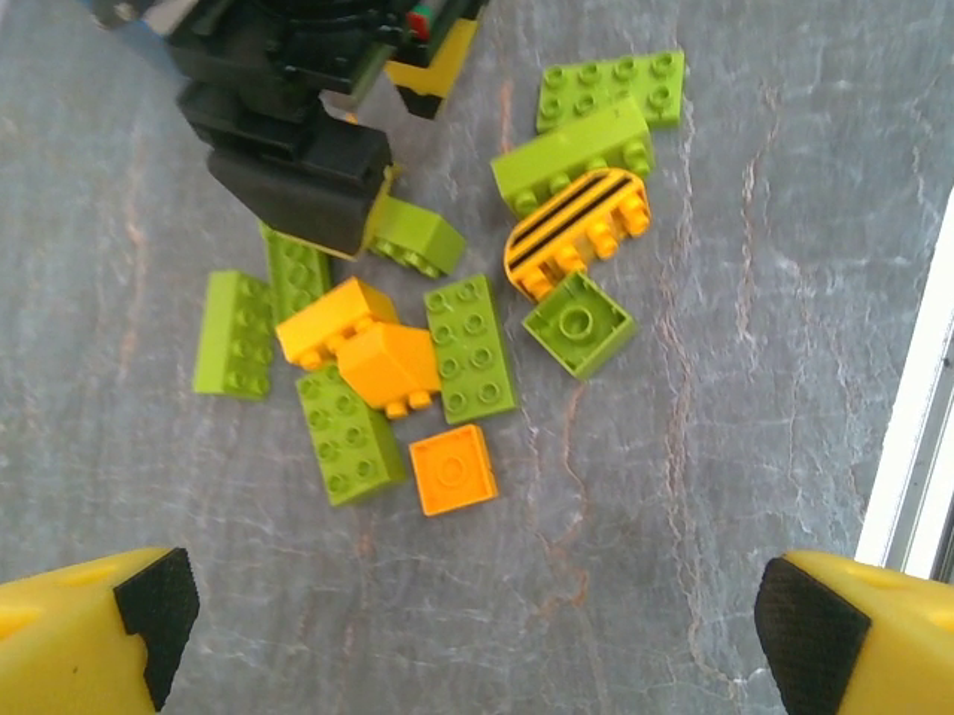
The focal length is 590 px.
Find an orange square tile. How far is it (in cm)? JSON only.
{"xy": [455, 469], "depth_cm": 25.2}
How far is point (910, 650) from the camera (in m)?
0.063
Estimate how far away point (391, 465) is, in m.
0.263
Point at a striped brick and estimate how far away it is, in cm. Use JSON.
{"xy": [574, 230], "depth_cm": 23.1}
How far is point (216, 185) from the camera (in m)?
0.361
